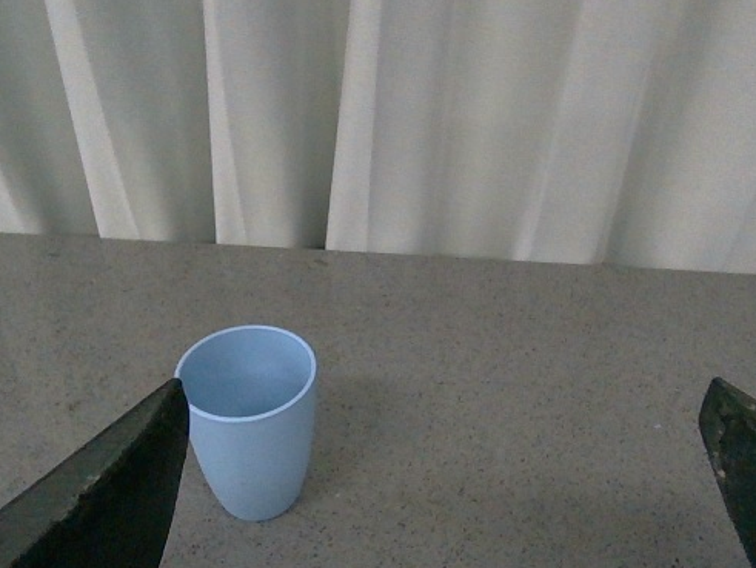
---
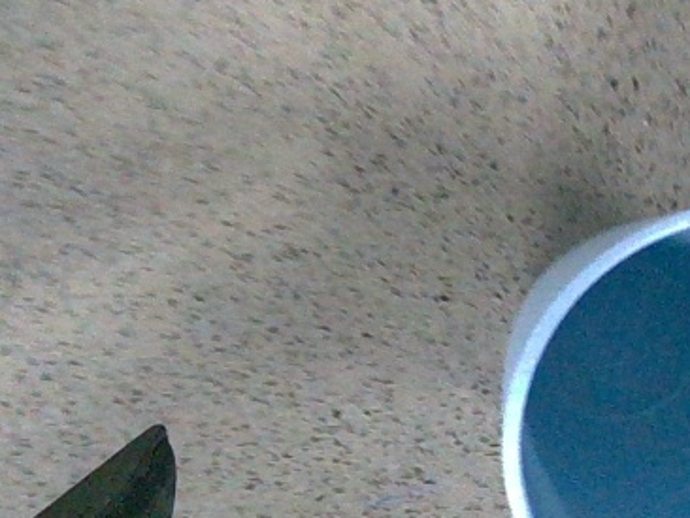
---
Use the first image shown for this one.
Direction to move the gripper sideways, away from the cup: right.
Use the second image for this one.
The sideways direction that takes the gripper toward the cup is right.
